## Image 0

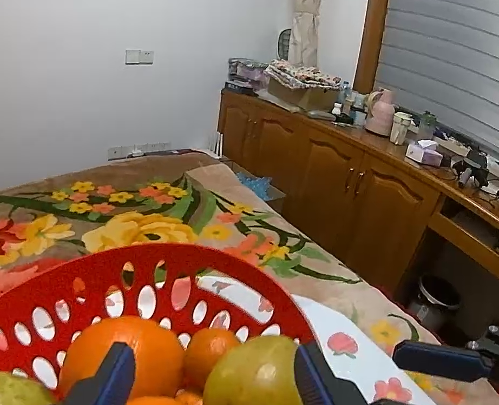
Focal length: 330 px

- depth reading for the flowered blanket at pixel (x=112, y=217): 97 centimetres.
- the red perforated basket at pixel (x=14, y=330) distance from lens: 18 centimetres.
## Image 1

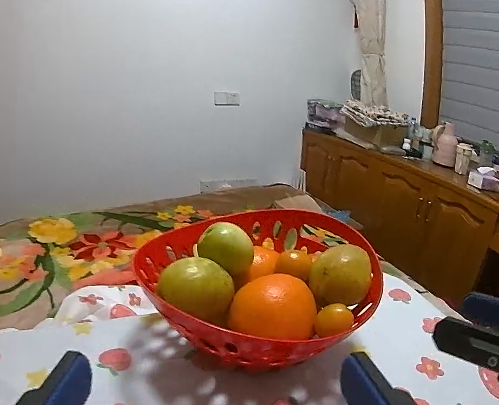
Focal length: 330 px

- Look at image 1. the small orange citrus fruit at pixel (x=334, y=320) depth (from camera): 26 centimetres.
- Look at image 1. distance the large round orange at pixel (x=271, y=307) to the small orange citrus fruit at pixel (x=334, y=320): 6 centimetres.
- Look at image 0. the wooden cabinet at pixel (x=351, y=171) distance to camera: 147 centimetres.
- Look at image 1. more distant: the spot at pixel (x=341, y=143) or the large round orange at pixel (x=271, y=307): The spot at pixel (x=341, y=143).
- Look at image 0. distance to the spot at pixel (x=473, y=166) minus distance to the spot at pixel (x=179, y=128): -104 centimetres.
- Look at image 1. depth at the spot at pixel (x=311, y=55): 225 centimetres.
